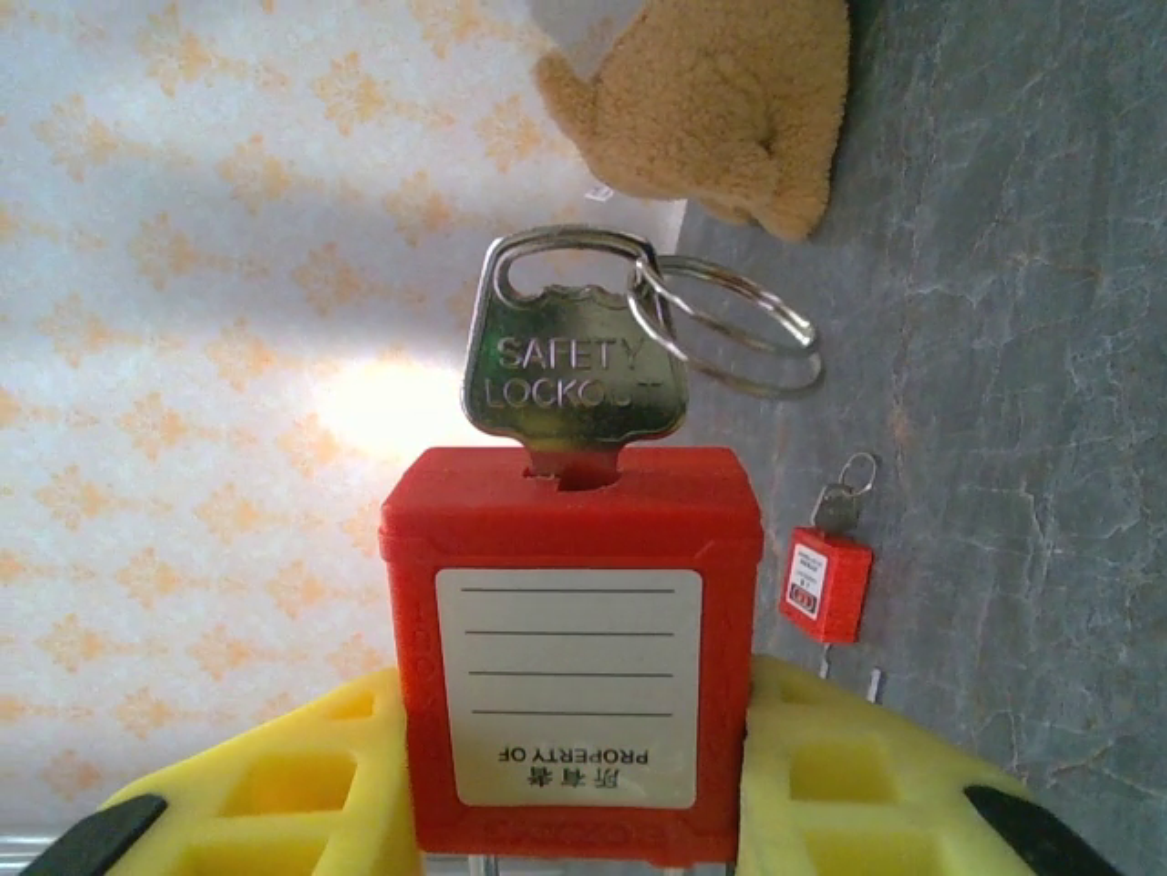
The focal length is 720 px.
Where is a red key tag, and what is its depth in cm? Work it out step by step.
Location: (828, 564)
Edges: (814, 637), (849, 460)
Span in pixels = √((849 − 814)² + (637 − 460)²) = 180 px
Physical span ≈ 8.7 cm
Depth = focal length × physical span / span in pixels = 720 × 8.7 / 180 = 34.8 cm
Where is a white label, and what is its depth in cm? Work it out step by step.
Location: (573, 665)
Edges: (447, 688), (697, 688)
Span in pixels = 697 − 447 = 250 px
Physical span ≈ 2.6 cm
Depth = focal length × physical span / span in pixels = 720 × 2.6 / 250 = 7.5 cm
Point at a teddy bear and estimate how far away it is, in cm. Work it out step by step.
Location: (712, 104)
Edges: (553, 120), (841, 120)
Span in pixels = 841 − 553 = 288 px
Physical span ≈ 15.5 cm
Depth = focal length × physical span / span in pixels = 720 × 15.5 / 288 = 38.8 cm
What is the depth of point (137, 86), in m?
0.513
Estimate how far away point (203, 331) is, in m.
0.574
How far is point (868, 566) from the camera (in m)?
0.326
